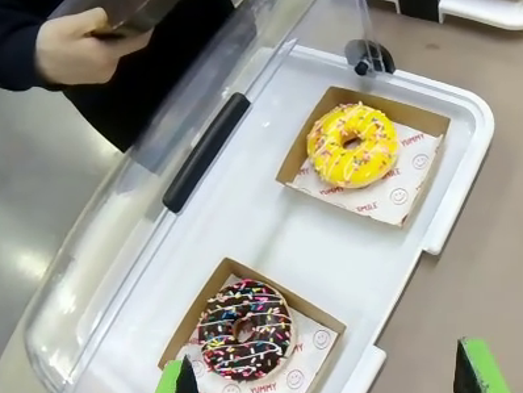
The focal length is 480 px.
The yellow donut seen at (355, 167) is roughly 0.091 meters across.
